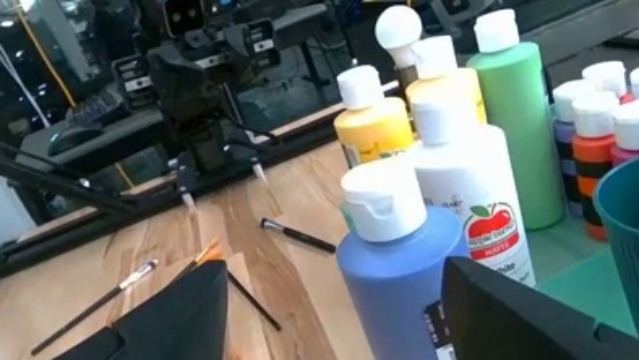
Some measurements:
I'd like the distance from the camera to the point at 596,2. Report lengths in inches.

159.0

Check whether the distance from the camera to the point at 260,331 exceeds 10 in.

Yes

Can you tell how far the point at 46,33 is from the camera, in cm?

326.4

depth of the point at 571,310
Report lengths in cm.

8.0

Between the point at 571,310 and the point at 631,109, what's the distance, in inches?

11.4

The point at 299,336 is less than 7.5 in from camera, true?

No

